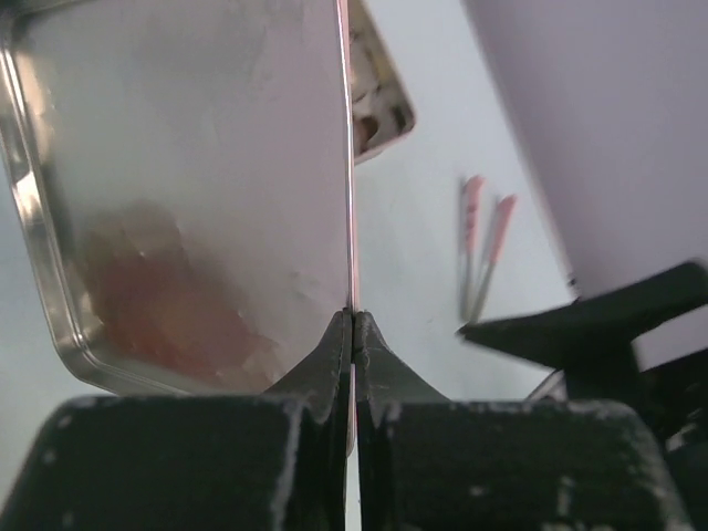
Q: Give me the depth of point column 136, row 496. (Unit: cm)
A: I'd estimate 3.0 cm.
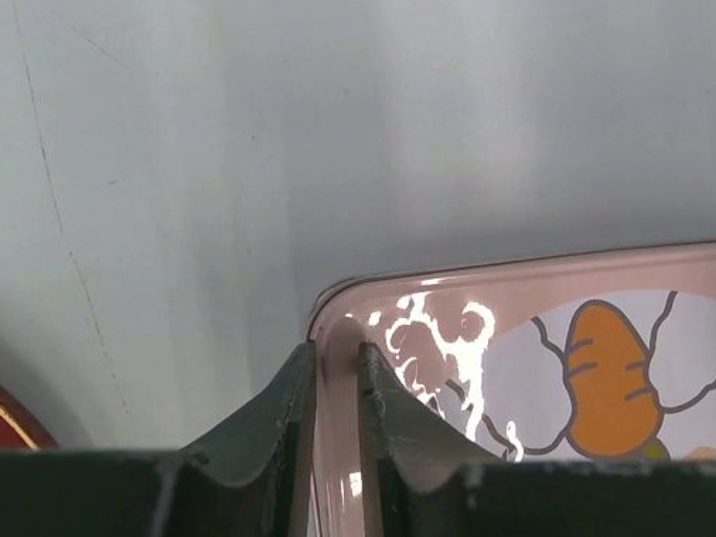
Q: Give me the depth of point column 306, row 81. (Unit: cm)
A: I'd estimate 21.6 cm.
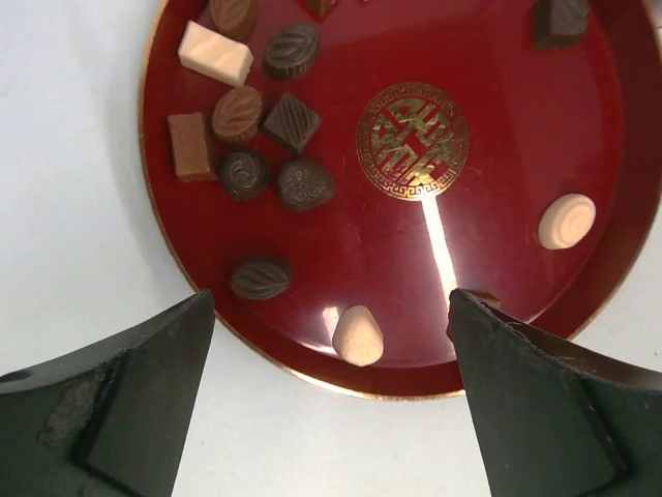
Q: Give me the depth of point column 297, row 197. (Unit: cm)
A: I'd estimate 22.5 cm.
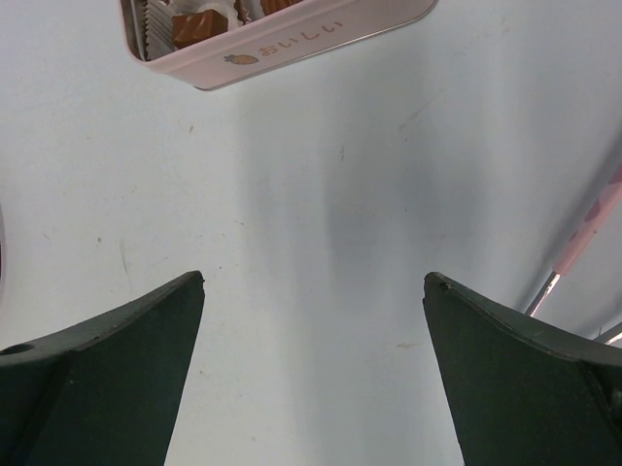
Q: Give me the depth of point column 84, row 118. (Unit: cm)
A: I'd estimate 31.8 cm.
